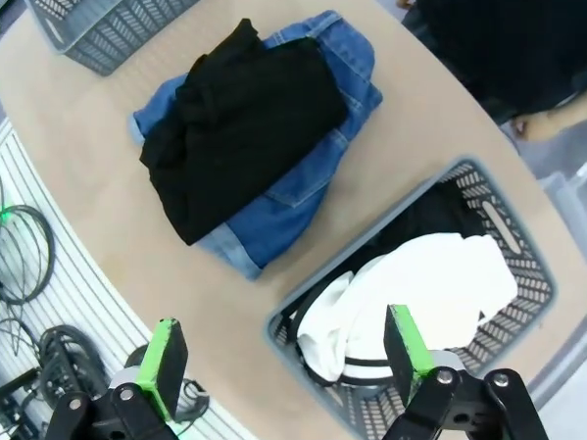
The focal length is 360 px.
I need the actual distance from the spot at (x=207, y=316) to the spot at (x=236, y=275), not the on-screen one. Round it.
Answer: About 7 cm
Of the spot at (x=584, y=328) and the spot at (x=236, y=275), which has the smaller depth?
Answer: The spot at (x=236, y=275)
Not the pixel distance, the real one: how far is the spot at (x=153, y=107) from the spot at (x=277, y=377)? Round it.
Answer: About 42 cm
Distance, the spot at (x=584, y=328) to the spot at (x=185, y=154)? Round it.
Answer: About 195 cm
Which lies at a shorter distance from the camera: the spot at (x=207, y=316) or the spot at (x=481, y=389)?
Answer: The spot at (x=481, y=389)
